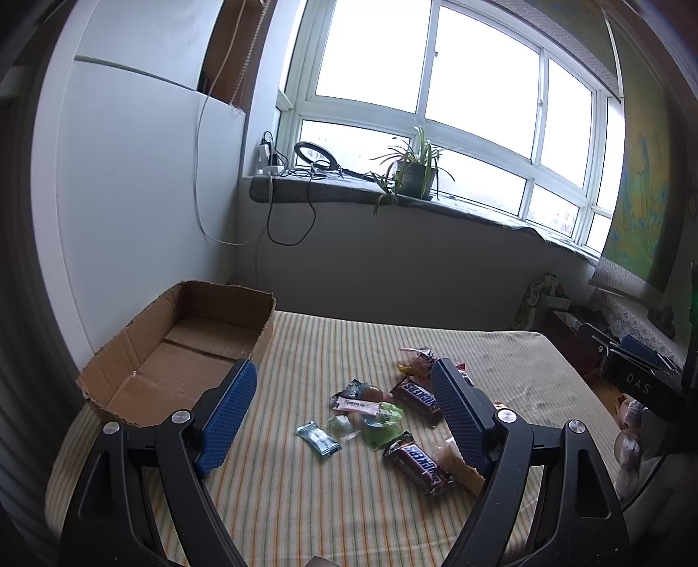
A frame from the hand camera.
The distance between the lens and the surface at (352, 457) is 23.5 centimeters.
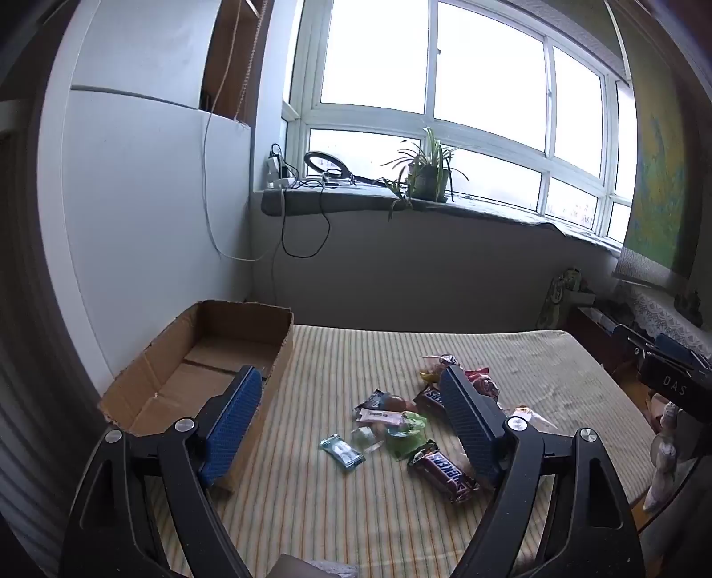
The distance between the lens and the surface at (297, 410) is 30.3 centimeters.
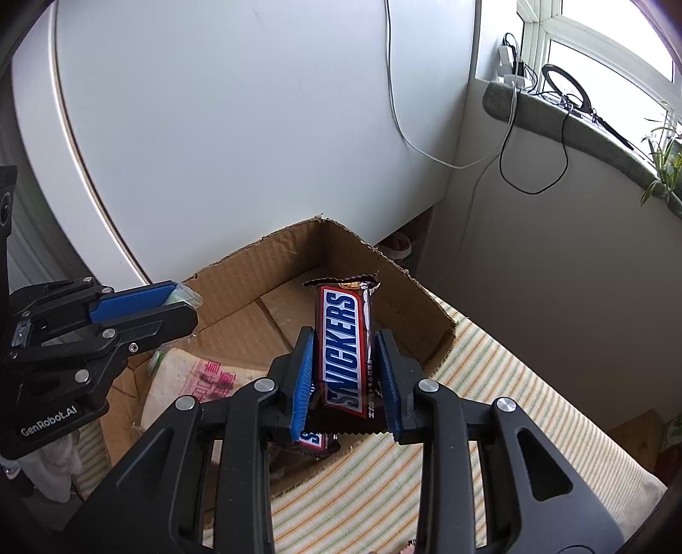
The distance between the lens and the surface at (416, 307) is 19.2 centimeters.
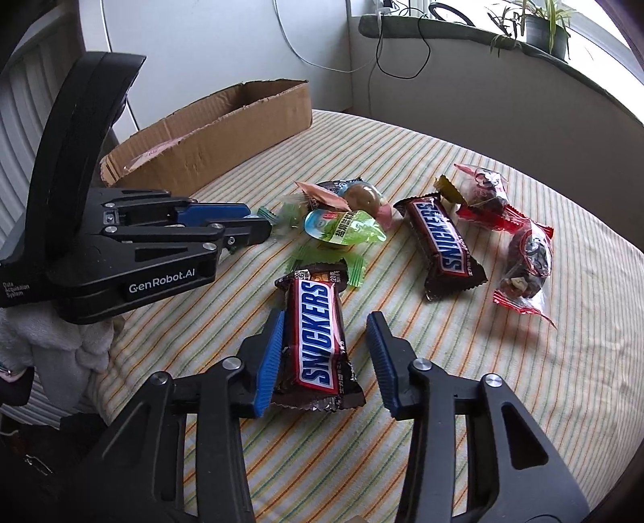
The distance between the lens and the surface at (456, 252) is 13.2 centimeters.
